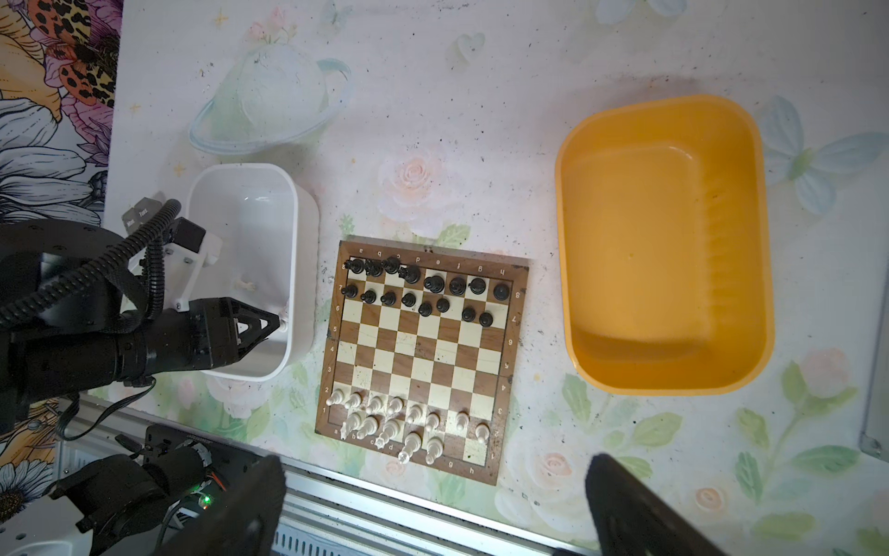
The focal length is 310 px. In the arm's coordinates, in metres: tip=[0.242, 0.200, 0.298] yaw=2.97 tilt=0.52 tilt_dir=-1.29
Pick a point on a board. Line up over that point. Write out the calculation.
Board: at (440, 362)
Going straight down, the gripper lands at: (490, 339)
Gap right in the picture ~ -0.059 m
Gap up in the picture ~ -0.027 m
Picture right, in the arm's axes = (cos(yaw), sin(yaw)) = (cos(2.97), sin(2.97)) = (-0.985, 0.171)
Picture up, in the arm's axes = (-sin(yaw), cos(yaw)) = (-0.171, -0.985)
Move = gap right * picture right + gap up * picture up = -0.059 * (-0.985, 0.171) + (-0.027) * (-0.171, -0.985) = (0.063, 0.017) m
Target = tip + move = (0.242, 0.200) + (0.063, 0.017) = (0.305, 0.217) m
Length of the move = sqrt(0.063**2 + 0.017**2) = 0.065 m
Lined up already (within 0.02 m)? 0.065 >= 0.02, so no
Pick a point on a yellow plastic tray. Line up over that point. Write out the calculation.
Yellow plastic tray: at (659, 167)
Going straight down, the gripper lands at: (490, 339)
Gap right in the picture ~ 0.177 m
Gap up in the picture ~ 0.177 m
Picture right, in the arm's axes = (cos(yaw), sin(yaw)) = (cos(2.97), sin(2.97)) = (-0.985, 0.171)
Picture up, in the arm's axes = (-sin(yaw), cos(yaw)) = (-0.171, -0.985)
Move = gap right * picture right + gap up * picture up = 0.177 * (-0.985, 0.171) + 0.177 * (-0.171, -0.985) = (-0.205, -0.144) m
Target = tip + move = (0.242, 0.200) + (-0.205, -0.144) = (0.037, 0.056) m
Length of the move = sqrt((-0.205)**2 + (-0.144)**2) = 0.251 m
Lined up already (within 0.02 m)? 0.251 >= 0.02, so no
